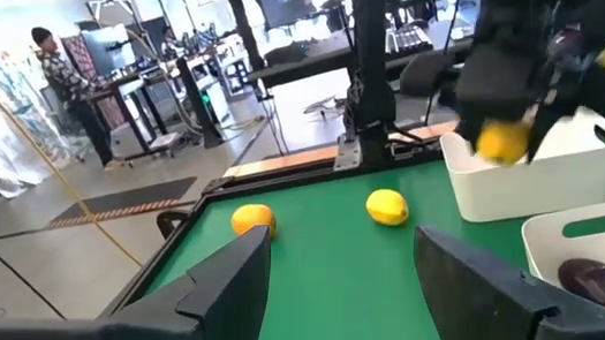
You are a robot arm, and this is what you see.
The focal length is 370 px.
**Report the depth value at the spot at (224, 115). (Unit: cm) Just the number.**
478.4

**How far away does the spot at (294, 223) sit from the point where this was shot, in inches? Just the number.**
24.4

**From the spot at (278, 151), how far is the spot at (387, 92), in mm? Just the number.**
2870

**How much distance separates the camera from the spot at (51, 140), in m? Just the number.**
4.805

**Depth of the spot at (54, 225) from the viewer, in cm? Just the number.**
345.0

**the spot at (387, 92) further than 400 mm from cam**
Yes

